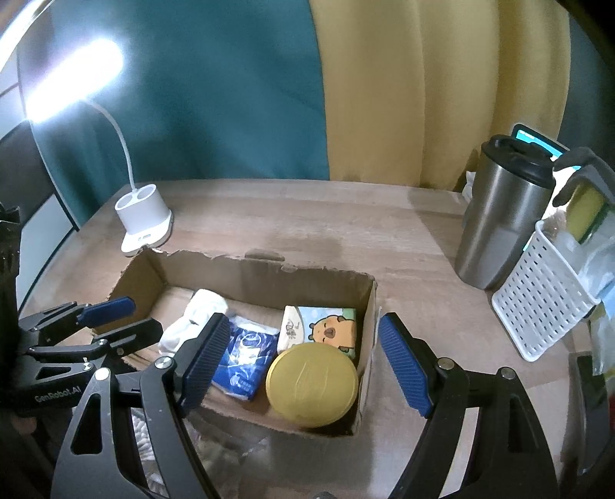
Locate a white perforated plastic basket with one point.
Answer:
(542, 303)

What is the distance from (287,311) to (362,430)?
0.126 meters

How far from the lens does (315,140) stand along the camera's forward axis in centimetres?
36.6

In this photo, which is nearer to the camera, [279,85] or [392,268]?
[392,268]

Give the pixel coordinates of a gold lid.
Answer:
(311, 384)

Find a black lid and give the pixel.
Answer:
[520, 159]

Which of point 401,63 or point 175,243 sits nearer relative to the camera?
point 401,63

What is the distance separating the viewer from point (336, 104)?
11.89 inches

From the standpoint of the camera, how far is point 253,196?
40.7cm

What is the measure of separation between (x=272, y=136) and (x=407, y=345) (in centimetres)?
38.6

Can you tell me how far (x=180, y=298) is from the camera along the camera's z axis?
25.1 cm

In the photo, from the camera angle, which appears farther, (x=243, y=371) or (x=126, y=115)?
(x=126, y=115)

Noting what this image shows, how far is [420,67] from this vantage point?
0.697 feet

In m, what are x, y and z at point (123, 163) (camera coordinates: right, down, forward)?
(-0.494, -0.236, 0.465)

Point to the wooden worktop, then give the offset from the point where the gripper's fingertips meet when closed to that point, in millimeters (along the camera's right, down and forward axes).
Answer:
(308, 215), offset (2, -89, 224)

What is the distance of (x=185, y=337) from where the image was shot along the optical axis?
0.188 metres

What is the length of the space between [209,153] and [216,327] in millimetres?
426

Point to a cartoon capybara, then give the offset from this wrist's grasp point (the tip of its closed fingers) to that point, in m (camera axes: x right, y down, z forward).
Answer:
(321, 330), offset (0.011, 0.030, 0.058)

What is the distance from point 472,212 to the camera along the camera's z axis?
0.655 ft

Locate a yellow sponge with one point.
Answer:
(584, 211)

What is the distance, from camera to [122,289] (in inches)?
7.87

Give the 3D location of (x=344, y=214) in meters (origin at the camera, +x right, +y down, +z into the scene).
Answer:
(0.057, -0.054, 0.348)

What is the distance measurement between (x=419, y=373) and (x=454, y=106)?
0.381 m
